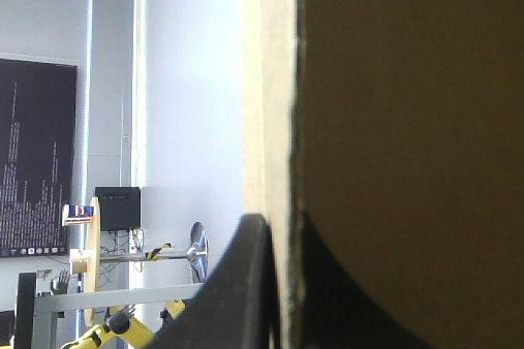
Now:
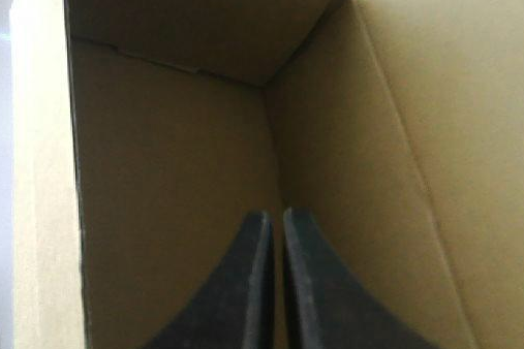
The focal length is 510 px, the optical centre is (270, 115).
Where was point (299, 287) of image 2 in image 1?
on the gripper
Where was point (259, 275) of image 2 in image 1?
on the gripper
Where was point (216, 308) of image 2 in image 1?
on the gripper
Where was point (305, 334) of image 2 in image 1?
on the gripper
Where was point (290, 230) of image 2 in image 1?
on the gripper
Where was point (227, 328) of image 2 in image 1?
on the gripper
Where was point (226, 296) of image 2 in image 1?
on the gripper
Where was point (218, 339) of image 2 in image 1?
on the gripper
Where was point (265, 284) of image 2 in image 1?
on the gripper
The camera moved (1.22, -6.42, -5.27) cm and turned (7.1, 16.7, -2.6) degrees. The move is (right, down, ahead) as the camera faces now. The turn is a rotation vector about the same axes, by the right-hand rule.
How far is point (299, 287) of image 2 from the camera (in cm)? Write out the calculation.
In image 1: it moves with the camera, so can't triangulate
Depth by eye ≈ 8.4 cm
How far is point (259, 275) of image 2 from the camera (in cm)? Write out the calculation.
In image 1: it moves with the camera, so can't triangulate
Depth by eye ≈ 8.8 cm
